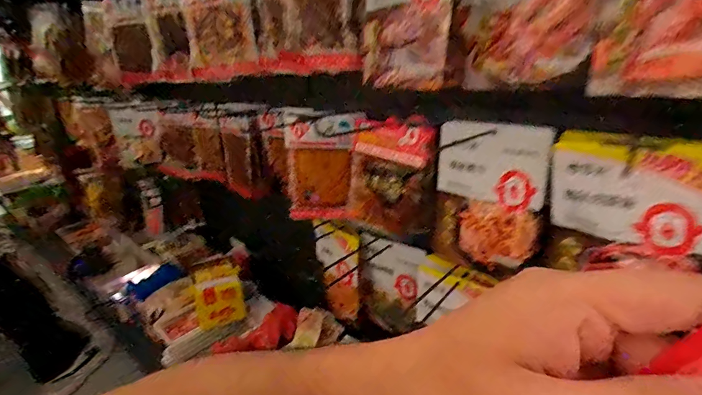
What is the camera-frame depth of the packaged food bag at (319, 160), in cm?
81.9
